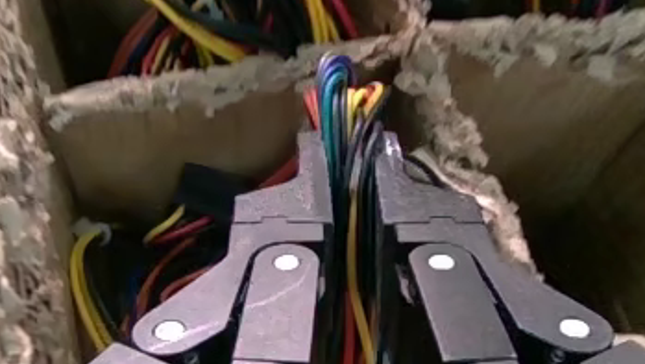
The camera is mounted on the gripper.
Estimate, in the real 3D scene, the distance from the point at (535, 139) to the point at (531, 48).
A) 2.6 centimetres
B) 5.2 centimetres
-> B
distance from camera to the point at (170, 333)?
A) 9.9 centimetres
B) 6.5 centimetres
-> A
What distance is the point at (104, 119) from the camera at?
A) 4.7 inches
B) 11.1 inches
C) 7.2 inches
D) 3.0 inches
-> C
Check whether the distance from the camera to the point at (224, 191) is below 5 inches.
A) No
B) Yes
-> A
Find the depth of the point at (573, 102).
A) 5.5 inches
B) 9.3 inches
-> B
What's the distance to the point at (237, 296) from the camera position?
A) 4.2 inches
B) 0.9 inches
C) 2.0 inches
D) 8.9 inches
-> A
